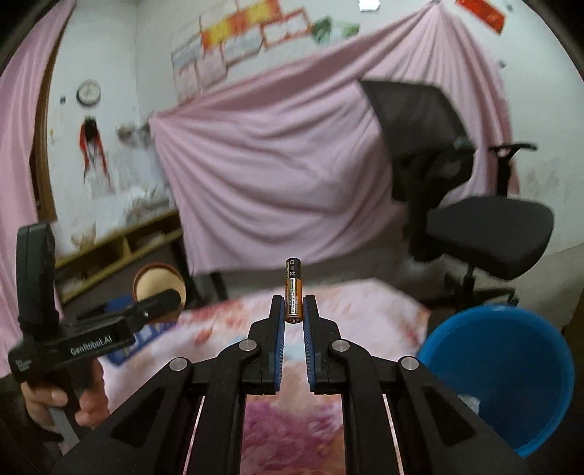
point <326, 410> distance from viewpoint	0.17 m
depth to point <169, 281>	0.17 m
nearer item, point <334, 388> vs point <305, 80>	point <334, 388>
depth to point <446, 212>	0.57 m
direct distance point <305, 80>–point <334, 388>	1.12 m
est. distance point <446, 212> to point <169, 281>	0.73 m
range to point <230, 234>	1.21 m
